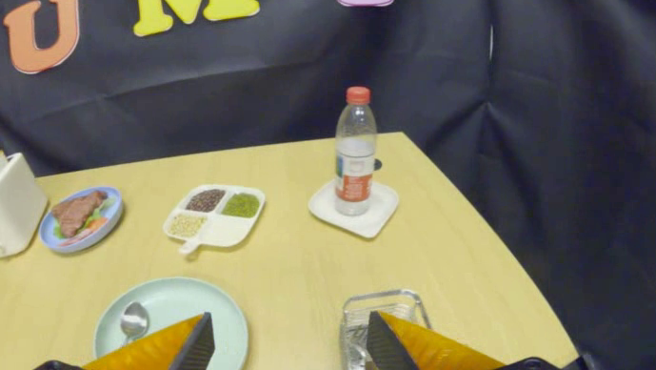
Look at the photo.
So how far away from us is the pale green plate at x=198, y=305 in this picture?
Approx. 0.343 m.

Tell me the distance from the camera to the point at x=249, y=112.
Approx. 0.849 m.

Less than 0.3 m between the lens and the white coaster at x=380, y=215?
No.

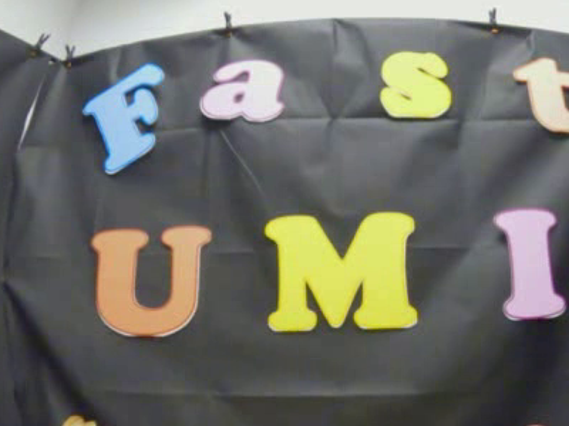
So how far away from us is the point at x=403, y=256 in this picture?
Approx. 1.085 m.

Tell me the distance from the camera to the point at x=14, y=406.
Approx. 0.980 m.

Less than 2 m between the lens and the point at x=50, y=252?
Yes.

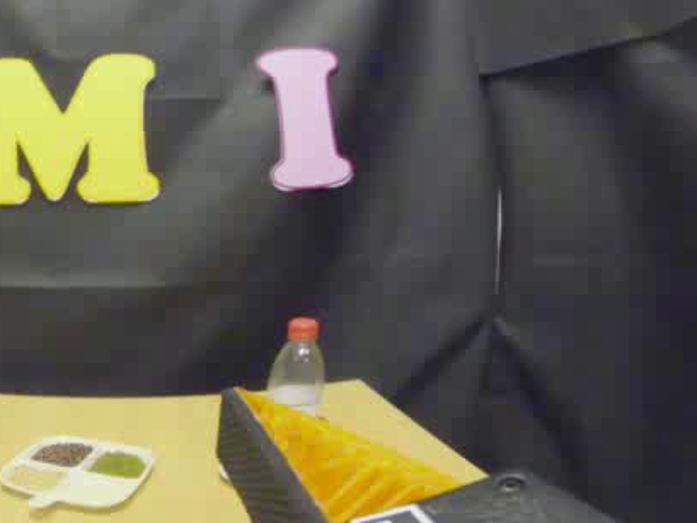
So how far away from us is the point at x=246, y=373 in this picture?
Approx. 1.070 m.

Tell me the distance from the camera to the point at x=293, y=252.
Approx. 1.086 m.

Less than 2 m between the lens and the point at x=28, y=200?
Yes.

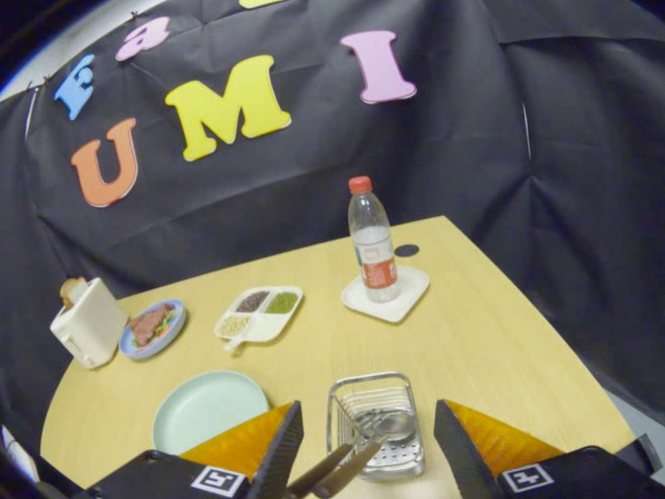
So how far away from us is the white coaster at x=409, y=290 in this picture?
Approx. 0.498 m.

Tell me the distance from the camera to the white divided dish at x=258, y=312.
Approx. 0.540 m.

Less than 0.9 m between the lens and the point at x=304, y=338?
Yes.

